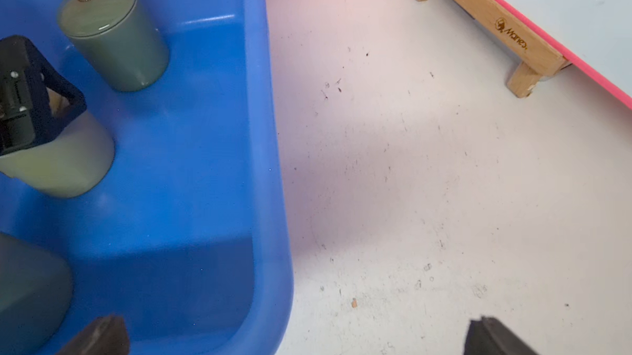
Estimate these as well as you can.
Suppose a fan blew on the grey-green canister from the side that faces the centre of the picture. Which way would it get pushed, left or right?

left

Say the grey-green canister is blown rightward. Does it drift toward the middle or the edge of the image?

the middle

